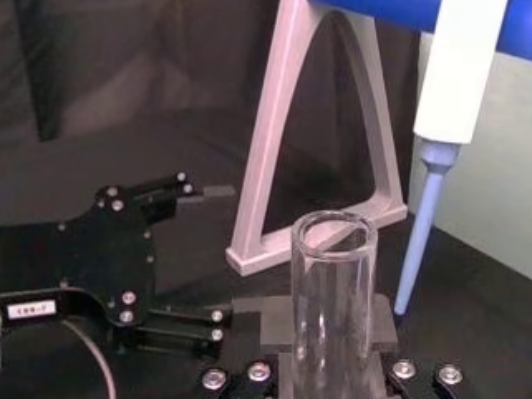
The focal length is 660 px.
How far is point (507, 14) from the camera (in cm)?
31.1
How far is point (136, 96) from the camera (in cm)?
78.4
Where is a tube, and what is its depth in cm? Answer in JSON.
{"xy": [333, 288], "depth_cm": 13.1}
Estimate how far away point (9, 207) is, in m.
0.598
